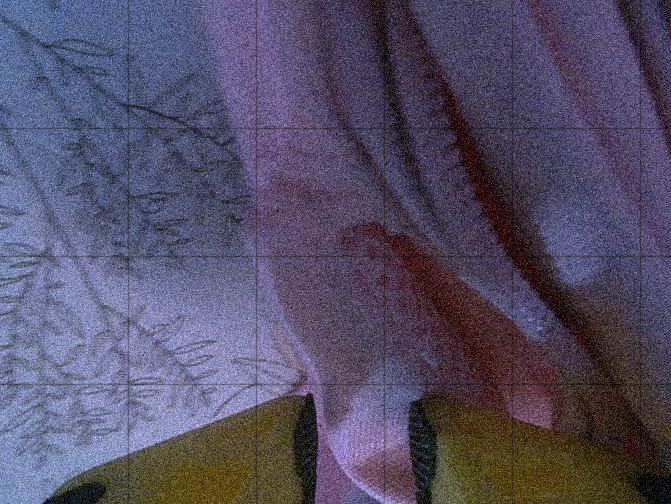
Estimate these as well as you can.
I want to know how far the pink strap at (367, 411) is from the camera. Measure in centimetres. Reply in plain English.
About 9.4 cm from the camera.
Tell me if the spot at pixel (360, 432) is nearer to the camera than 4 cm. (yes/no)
No
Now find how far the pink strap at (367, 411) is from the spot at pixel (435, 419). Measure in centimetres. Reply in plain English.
Estimated: 1.7 cm.
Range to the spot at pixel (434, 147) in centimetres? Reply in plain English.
It's about 8.1 cm away.
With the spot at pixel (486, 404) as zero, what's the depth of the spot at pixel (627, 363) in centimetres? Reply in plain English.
Approximately -2.1 cm.
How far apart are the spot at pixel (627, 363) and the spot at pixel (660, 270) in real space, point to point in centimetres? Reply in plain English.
roughly 1.4 cm
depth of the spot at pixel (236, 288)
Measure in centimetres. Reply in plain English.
It's 11.5 cm away.
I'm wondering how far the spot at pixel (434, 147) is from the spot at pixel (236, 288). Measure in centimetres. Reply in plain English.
Best guess: 5.4 cm.
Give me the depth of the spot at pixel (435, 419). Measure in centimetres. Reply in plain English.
Estimated at 8.1 cm.
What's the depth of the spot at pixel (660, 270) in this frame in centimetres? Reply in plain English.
I'd say 7.1 cm.
